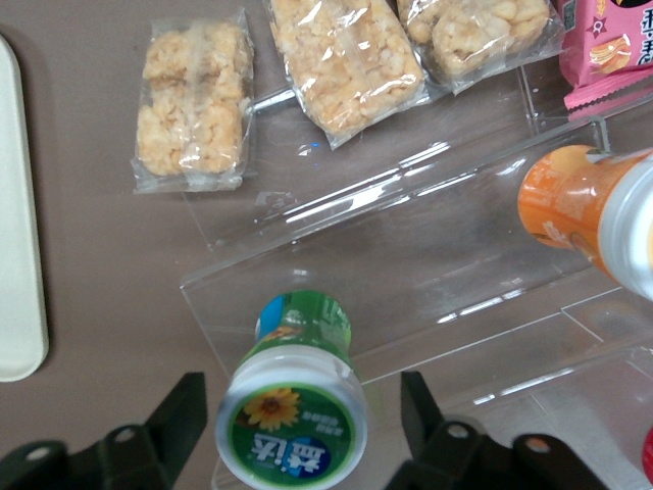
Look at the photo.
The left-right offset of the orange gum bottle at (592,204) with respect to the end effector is 10.5 cm to the right.
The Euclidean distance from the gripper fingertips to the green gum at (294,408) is 2.0 cm.
